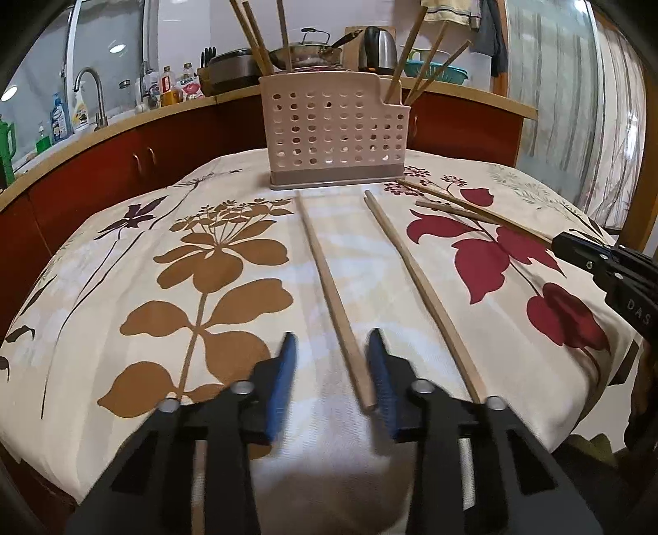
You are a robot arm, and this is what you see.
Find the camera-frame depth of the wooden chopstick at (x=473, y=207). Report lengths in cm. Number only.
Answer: 25.6
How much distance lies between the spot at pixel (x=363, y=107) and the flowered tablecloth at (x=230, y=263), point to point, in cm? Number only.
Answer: 22.9
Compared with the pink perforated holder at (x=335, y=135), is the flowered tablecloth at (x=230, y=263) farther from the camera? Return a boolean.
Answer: False
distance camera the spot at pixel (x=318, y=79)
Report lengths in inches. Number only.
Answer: 8.4
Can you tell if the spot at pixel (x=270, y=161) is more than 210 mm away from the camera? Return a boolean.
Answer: True
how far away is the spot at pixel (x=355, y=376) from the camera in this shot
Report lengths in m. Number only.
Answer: 0.116
